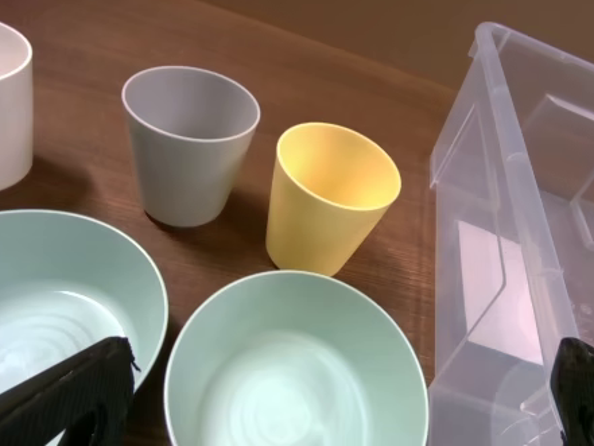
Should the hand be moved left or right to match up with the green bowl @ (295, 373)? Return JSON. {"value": "left"}
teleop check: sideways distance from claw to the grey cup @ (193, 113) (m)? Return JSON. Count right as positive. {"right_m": -0.103}
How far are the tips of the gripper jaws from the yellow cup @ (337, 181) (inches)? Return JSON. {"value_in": 8.3}
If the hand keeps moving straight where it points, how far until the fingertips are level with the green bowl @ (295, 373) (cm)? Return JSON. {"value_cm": 10.5}
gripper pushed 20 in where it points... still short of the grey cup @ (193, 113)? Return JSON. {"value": false}
